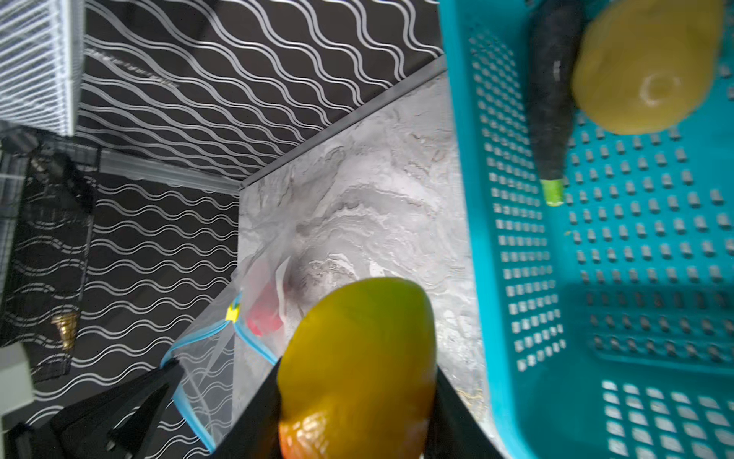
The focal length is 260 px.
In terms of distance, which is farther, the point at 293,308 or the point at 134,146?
the point at 134,146

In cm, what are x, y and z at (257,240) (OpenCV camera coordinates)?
(-22.8, 4.0, 60.8)

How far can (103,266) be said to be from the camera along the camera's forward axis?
543mm

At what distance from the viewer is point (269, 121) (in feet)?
1.596

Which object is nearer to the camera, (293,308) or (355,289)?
(355,289)

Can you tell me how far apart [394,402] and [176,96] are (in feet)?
1.702

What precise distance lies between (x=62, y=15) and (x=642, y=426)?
15.19 inches

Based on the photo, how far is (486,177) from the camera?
17.7cm

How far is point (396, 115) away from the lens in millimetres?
358

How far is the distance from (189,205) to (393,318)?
2.478 ft

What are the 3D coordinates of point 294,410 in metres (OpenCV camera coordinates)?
(-0.016, 0.046, 0.067)

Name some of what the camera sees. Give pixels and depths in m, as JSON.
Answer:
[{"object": "teal basket", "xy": [497, 238], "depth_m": 0.171}]

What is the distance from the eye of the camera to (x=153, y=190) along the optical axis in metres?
0.628

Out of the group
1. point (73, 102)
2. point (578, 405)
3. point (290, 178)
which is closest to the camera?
point (578, 405)

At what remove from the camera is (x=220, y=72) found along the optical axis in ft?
1.228

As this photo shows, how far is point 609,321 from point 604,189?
95 mm

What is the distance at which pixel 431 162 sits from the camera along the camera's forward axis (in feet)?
1.031

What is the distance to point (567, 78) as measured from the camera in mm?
203
